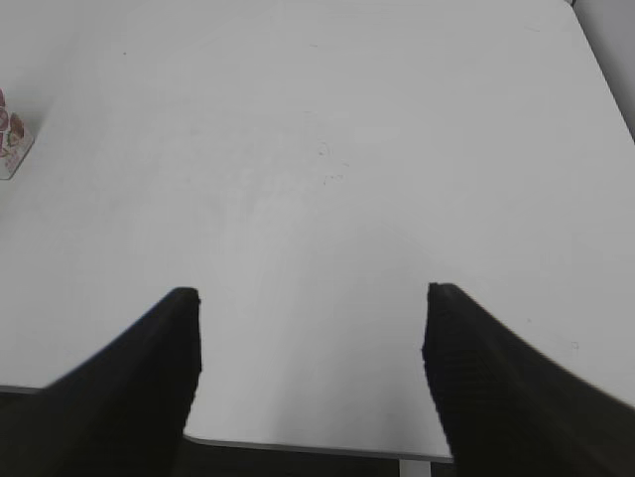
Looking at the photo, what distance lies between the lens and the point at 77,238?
407mm

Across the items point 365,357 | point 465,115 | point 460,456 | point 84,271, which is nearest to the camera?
point 460,456

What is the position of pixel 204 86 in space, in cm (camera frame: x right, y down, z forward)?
(-12.3, -14.3, 52.3)

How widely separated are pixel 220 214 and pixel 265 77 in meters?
0.189

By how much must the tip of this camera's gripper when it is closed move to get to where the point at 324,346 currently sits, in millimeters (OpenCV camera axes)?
(5, 67, 236)

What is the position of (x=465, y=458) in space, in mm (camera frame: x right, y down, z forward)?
(29, 47, 97)

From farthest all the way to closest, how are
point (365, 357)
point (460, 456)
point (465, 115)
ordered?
point (465, 115)
point (365, 357)
point (460, 456)

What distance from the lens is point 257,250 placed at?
0.404 metres

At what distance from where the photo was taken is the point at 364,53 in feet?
1.851

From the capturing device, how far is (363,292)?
1.260 ft

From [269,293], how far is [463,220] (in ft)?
0.595

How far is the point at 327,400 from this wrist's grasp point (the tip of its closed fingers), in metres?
0.236

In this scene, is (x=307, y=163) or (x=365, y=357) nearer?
(x=365, y=357)

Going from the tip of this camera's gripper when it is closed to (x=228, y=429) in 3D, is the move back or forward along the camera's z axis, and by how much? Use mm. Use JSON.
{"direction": "forward", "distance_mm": 202}

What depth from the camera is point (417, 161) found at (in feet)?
1.533

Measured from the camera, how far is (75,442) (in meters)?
0.062

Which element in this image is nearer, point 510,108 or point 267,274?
point 267,274

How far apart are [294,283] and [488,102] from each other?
0.295 metres

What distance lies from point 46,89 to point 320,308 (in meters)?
0.380

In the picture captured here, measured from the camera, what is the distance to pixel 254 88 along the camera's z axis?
1.719ft

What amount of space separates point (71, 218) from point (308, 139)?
0.734 feet

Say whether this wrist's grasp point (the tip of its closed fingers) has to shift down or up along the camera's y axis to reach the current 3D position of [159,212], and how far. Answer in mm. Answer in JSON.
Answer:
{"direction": "up", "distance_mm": 33}

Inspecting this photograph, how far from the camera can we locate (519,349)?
0.088 metres

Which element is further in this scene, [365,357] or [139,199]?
[139,199]

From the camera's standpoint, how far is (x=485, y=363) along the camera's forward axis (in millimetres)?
86

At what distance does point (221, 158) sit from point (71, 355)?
210mm

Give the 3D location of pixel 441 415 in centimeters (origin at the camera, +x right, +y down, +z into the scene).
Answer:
(2.8, 4.4, 11.1)
